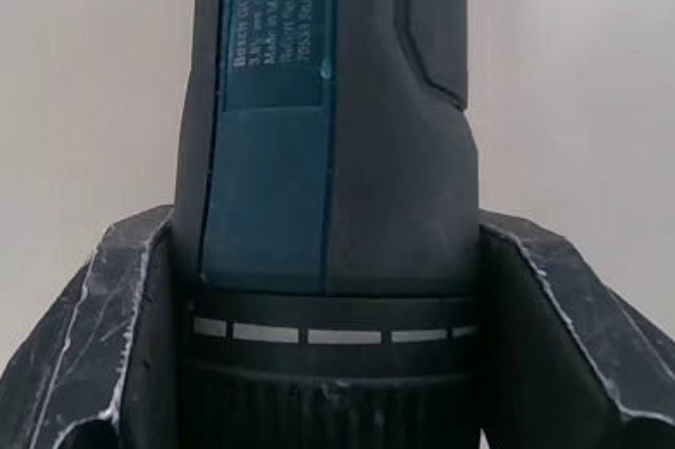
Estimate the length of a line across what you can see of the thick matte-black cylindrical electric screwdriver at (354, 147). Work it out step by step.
Real size ~ 3.3 cm
Edge pixels: (181, 147), (474, 147)
Size in the image = 474 - 181 = 293 px
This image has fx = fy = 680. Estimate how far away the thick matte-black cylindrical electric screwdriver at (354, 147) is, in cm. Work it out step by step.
Distance = focal length * real size / size in the image = 680 * 3.3 / 293 = 7.7 cm
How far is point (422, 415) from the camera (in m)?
0.071
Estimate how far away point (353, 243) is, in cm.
7.1
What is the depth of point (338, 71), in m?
0.072
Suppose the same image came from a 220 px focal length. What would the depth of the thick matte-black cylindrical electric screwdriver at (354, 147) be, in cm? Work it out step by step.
Distance = focal length * real size / size in the image = 220 * 3.3 / 293 = 2.5 cm
